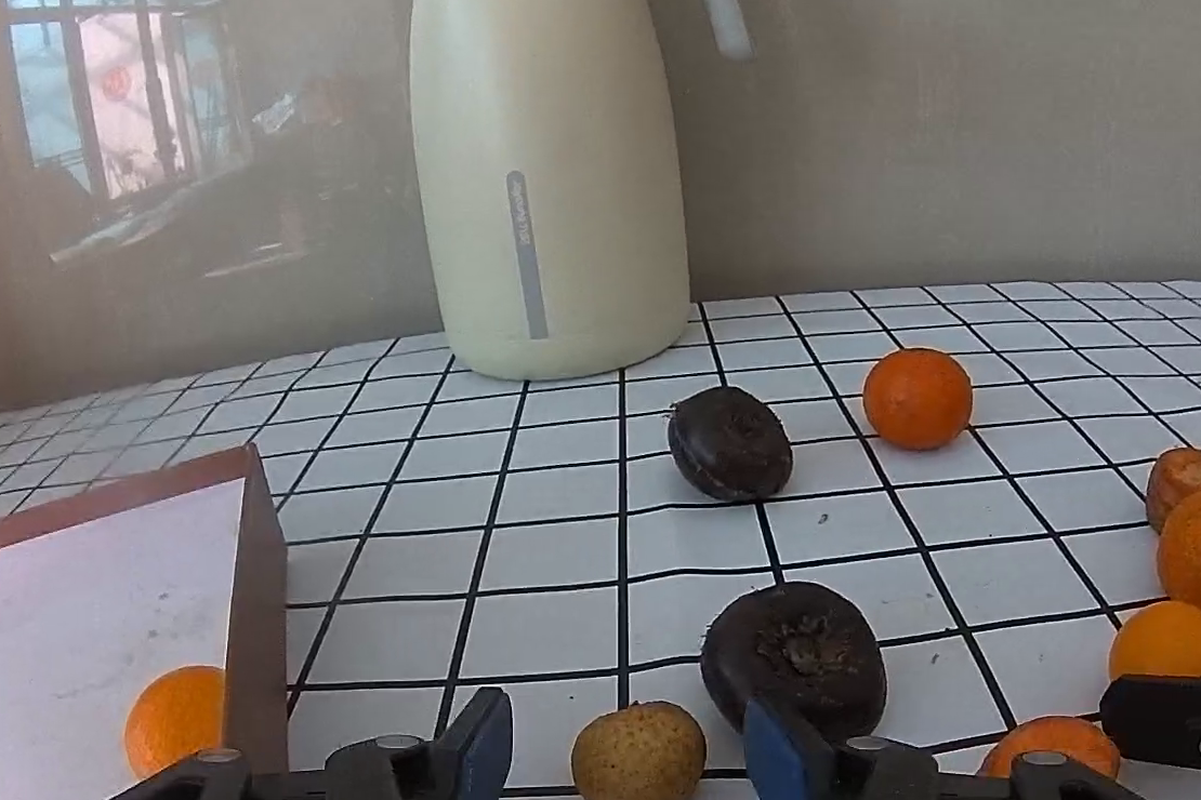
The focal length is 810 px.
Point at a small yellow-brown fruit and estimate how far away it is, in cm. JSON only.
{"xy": [637, 759], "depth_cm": 15.7}
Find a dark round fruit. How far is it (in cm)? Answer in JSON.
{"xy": [793, 642], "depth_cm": 17.7}
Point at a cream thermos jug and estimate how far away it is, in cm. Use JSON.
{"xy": [541, 101], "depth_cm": 32.2}
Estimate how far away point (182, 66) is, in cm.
41.9
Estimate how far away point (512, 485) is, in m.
0.306
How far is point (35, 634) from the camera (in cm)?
23.8
